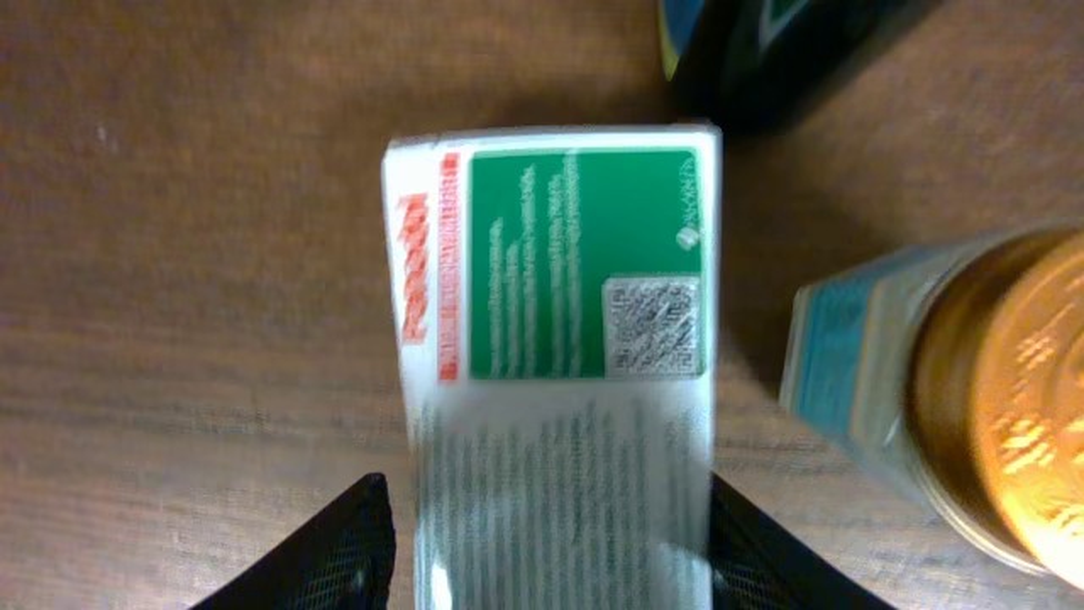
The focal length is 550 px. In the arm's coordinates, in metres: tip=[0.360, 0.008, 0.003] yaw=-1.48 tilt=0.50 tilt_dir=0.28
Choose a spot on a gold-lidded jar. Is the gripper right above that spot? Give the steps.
Gold-lidded jar: at (995, 388)
Going straight down, the gripper lands at: (537, 501)
Offset right in the picture ≈ 0.049 m
Offset up in the picture ≈ 0.025 m
Picture right, in the arm's axes = (cos(yaw), sin(yaw)) = (cos(-1.48), sin(-1.48)) = (0.091, -0.996)
Picture up, in the arm's axes = (-sin(yaw), cos(yaw)) = (0.996, 0.091)
Move = offset right · picture right + offset up · picture up = 0.049 · (0.091, -0.996) + 0.025 · (0.996, 0.091) = (0.029, -0.047) m
Goal = tip + move = (0.360, 0.008) + (0.029, -0.047) = (0.389, -0.039) m
Distance to move = √(0.029² + (-0.047)²) = 0.055 m
Lined up (within 0.02 m)? 0.055 ≥ 0.02, so no
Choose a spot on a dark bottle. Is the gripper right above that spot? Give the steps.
Dark bottle: at (757, 53)
Going straight down, the gripper lands at: (537, 501)
Offset right in the picture ≈ 0.031 m
Offset up in the picture ≈ 0.067 m
Picture right, in the arm's axes = (cos(yaw), sin(yaw)) = (cos(-1.48), sin(-1.48)) = (0.091, -0.996)
Picture up, in the arm's axes = (-sin(yaw), cos(yaw)) = (0.996, 0.091)
Move = offset right · picture right + offset up · picture up = 0.031 · (0.091, -0.996) + 0.067 · (0.996, 0.091) = (0.070, -0.025) m
Goal = tip + move = (0.360, 0.008) + (0.070, -0.025) = (0.430, -0.017) m
Distance to move = √(0.070² + (-0.025)²) = 0.074 m
Lined up (within 0.02 m)? 0.074 ≥ 0.02, so no
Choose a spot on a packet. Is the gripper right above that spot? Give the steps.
Packet: at (554, 221)
Going straight down, the gripper lands at: (537, 501)
Offset right in the picture ≈ 0.004 m
Offset up in the picture ≈ 0.045 m
Picture right, in the arm's axes = (cos(yaw), sin(yaw)) = (cos(-1.48), sin(-1.48)) = (0.091, -0.996)
Picture up, in the arm's axes = (-sin(yaw), cos(yaw)) = (0.996, 0.091)
Move = offset right · picture right + offset up · picture up = 0.004 · (0.091, -0.996) + 0.045 · (0.996, 0.091) = (0.045, 0.000) m
Goal = tip + move = (0.360, 0.008) + (0.045, 0.000) = (0.405, 0.008) m
Distance to move = √(0.045² + 0.000²) = 0.045 m
Lined up (within 0.02 m)? 0.045 ≥ 0.02, so no
